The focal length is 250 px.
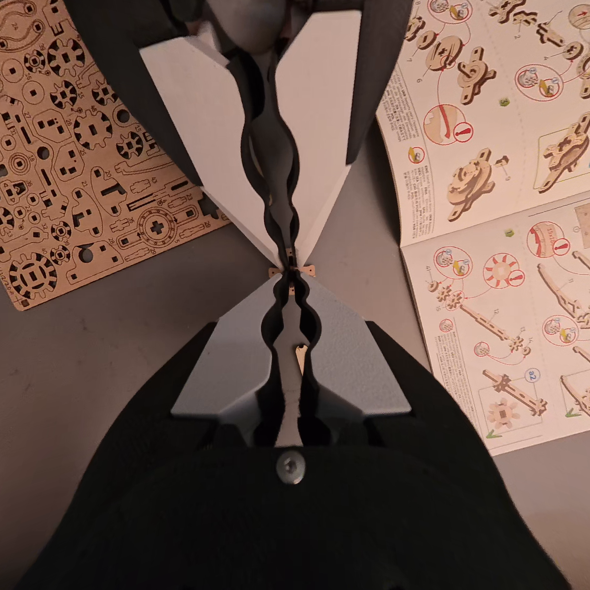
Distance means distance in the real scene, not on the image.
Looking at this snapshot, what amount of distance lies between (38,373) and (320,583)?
219mm

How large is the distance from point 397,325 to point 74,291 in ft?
0.696

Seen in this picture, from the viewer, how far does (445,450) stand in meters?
0.056

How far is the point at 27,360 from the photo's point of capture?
0.166 meters

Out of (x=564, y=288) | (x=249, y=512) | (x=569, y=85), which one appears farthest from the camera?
(x=564, y=288)

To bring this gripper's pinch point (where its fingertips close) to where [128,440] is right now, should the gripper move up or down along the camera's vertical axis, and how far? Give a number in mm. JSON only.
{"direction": "down", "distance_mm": 48}

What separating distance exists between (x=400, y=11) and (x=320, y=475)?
0.383 feet

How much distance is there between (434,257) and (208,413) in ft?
0.500

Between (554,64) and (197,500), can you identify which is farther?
(554,64)

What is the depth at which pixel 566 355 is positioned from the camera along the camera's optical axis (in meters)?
0.160

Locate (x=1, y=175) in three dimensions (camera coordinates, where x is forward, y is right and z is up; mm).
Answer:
(155, -184, 75)

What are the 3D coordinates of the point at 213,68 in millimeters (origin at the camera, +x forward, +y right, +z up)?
(74, -24, 67)

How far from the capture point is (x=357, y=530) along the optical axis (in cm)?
4.2

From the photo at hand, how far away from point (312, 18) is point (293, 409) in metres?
0.183

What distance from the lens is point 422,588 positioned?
0.037m

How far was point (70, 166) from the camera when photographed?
15.2 centimetres

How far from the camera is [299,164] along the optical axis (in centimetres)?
9.5

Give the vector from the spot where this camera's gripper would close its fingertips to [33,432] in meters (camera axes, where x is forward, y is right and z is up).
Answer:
(0.017, -0.178, -0.108)

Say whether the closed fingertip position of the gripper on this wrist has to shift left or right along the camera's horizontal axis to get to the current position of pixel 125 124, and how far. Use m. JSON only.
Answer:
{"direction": "left", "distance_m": 0.100}

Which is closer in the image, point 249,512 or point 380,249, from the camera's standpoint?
point 249,512

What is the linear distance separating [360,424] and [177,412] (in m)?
0.047

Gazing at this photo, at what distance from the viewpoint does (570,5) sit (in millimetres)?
133

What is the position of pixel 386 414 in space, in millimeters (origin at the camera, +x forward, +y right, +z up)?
(64, 24, -31)

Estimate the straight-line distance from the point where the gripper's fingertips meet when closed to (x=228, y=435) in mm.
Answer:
106

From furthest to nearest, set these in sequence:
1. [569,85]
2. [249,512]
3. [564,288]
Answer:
[564,288]
[569,85]
[249,512]

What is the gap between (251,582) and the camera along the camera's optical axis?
0.037 meters

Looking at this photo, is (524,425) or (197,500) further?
(524,425)
